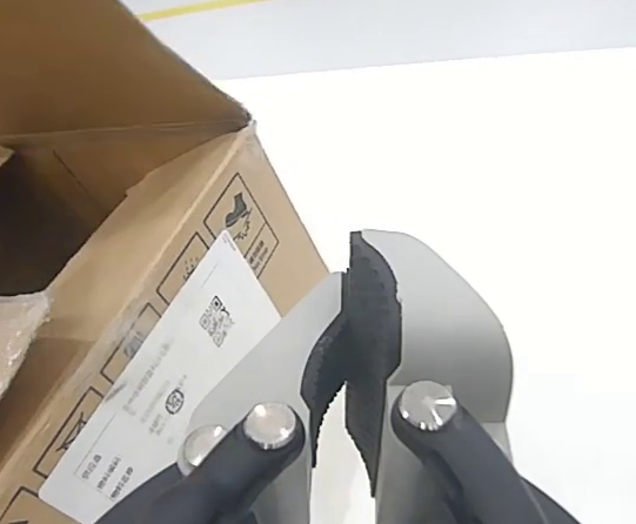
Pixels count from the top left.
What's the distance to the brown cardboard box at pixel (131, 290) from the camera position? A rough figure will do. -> Its depth is about 22cm.
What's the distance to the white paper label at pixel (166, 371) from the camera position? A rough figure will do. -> Its depth is about 24cm.
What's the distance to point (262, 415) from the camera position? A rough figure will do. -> Its depth is about 9cm.
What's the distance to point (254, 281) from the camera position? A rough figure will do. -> Its depth is about 28cm.
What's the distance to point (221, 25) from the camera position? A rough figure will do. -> Its depth is about 250cm.
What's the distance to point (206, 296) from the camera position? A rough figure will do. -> Its depth is about 26cm.
